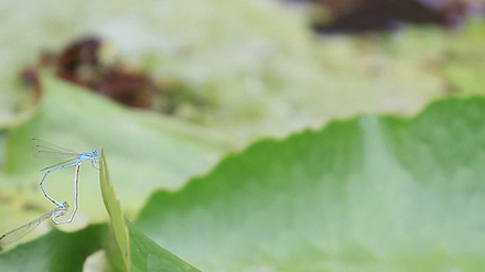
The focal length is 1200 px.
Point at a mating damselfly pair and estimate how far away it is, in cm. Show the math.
Location: (58, 206)
Edge pixels: (9, 243), (74, 151)
Size in the image = √((74 - 9)² + (243 - 151)²) = 113 px
Physical size ≈ 3.4 cm
Depth = focal length × physical size / size in the image = 1200 × 3.4 / 113 = 36.1 cm
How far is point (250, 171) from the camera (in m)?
0.345
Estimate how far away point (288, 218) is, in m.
0.343
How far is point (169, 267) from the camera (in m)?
0.277
